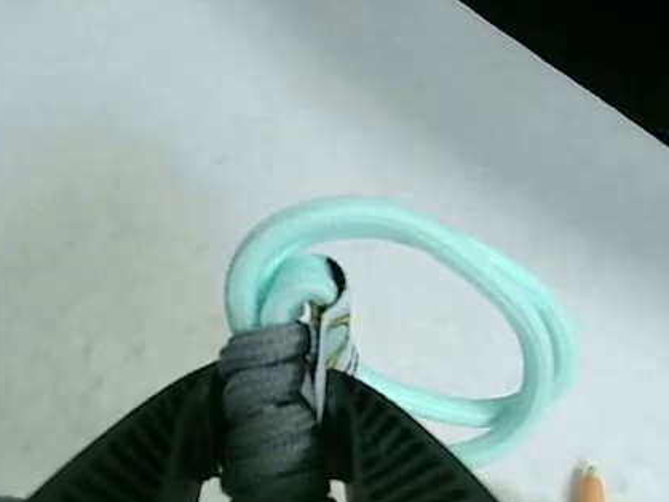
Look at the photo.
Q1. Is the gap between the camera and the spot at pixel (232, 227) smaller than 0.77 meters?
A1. yes

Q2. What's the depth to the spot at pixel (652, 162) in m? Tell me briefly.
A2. About 0.406 meters.

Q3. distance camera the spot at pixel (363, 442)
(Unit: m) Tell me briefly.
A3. Somewhere near 0.113 meters.

